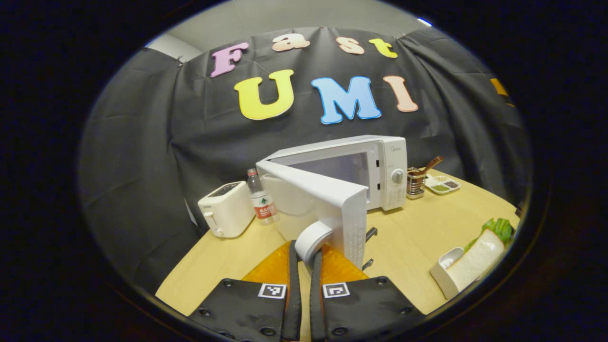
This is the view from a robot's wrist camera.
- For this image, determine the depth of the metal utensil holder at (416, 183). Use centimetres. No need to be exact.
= 46
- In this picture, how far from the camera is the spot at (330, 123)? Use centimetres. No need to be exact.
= 75
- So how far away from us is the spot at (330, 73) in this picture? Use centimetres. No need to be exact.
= 69
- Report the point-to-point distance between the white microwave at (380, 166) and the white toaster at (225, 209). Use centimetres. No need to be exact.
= 52
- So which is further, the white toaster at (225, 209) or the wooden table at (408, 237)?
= white toaster
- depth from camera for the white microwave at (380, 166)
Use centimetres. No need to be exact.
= 41
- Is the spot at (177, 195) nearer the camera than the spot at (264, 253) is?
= no
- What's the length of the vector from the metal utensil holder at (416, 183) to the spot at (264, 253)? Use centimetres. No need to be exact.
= 59
